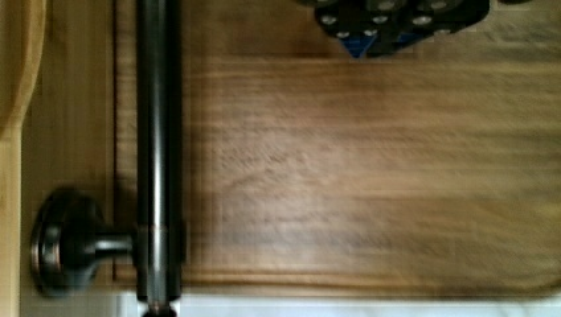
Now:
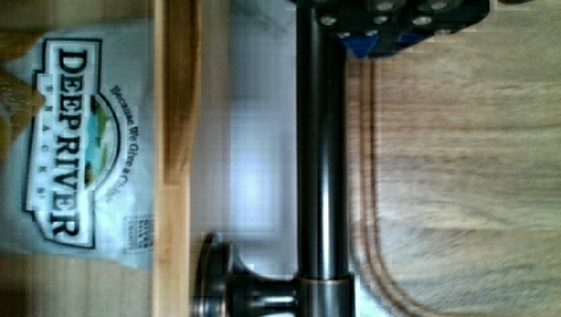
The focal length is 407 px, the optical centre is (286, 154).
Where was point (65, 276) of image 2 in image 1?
out of view
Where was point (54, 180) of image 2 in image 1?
out of view
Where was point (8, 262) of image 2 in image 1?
out of view
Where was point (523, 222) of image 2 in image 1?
hidden
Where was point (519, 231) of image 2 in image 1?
hidden
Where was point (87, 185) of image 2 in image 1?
out of view
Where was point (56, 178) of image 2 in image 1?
out of view
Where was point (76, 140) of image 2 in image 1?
out of view
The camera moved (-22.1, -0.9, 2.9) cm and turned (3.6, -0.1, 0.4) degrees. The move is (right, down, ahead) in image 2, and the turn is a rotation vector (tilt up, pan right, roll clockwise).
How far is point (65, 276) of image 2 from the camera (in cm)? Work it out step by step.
In image 1: out of view, so can't triangulate
Depth ≈ 23.2 cm
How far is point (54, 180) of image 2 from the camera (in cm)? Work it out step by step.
In image 1: out of view, so can't triangulate
Depth ≈ 22.2 cm
